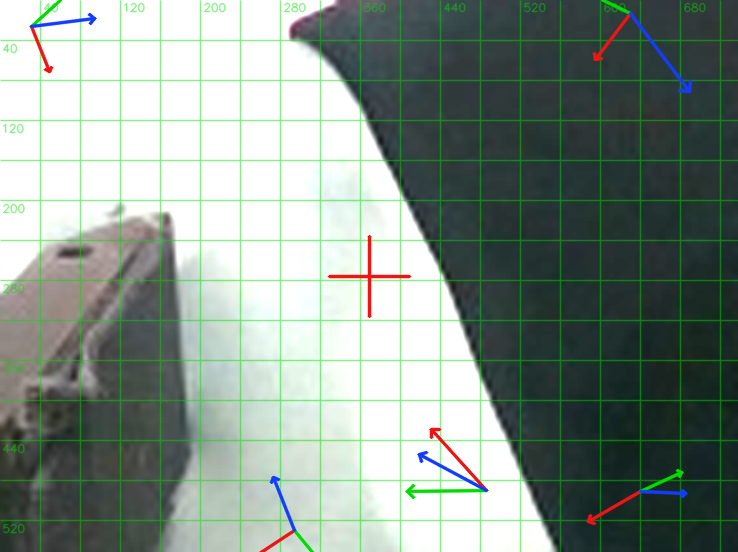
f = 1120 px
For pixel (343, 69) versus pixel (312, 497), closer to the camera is pixel (312, 497).
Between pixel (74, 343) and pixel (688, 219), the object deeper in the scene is pixel (688, 219).
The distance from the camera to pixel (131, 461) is 87mm.
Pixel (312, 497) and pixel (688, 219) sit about 63mm from each other.
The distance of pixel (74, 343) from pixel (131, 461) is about 13mm.
